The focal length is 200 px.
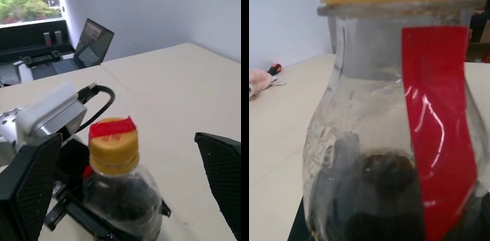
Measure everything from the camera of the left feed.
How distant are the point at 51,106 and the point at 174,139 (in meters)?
0.308

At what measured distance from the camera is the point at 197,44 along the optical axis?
0.766 metres

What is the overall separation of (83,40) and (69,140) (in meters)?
0.860

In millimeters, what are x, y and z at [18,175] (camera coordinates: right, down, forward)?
(-33, 18, 61)

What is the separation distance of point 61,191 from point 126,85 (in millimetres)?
432

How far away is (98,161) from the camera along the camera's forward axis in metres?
0.110

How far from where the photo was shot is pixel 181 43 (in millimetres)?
825

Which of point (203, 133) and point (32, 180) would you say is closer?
point (32, 180)

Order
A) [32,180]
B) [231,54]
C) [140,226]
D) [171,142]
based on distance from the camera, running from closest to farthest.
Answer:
1. [32,180]
2. [140,226]
3. [171,142]
4. [231,54]

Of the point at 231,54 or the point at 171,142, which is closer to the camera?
the point at 171,142

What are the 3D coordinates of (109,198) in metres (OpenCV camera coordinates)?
(-0.007, 0.051, 0.129)

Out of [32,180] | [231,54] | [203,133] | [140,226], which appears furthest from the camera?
[231,54]

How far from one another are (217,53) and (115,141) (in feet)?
2.436

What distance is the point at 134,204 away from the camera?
129mm

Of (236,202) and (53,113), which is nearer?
(236,202)

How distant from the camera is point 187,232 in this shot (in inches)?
10.20

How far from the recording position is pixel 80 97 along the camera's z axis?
0.163 m

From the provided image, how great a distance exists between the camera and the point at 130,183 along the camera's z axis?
0.428 feet

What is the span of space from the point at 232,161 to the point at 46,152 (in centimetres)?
7.3

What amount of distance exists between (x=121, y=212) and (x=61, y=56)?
988 mm

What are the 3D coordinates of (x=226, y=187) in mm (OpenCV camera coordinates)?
(42, 26, 79)

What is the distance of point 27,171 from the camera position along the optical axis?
0.208 feet

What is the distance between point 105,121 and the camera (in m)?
0.117
